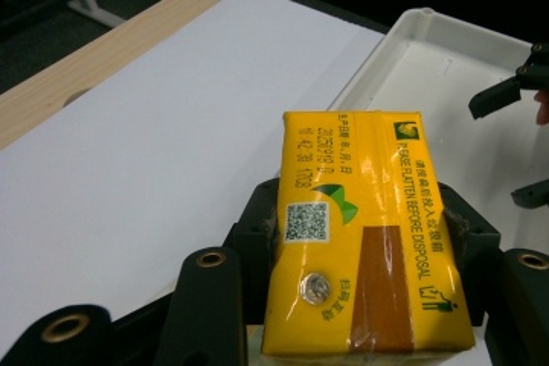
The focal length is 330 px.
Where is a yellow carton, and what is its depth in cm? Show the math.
Location: (365, 235)
Edges: (279, 234), (447, 234)
Size in pixels = 447 - 279 = 168 px
True size ≈ 4.2 cm
Depth = focal length · true size / size in pixels = 330 · 4.2 / 168 = 8.2 cm
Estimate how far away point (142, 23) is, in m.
0.44
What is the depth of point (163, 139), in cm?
31.3
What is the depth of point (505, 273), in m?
0.07
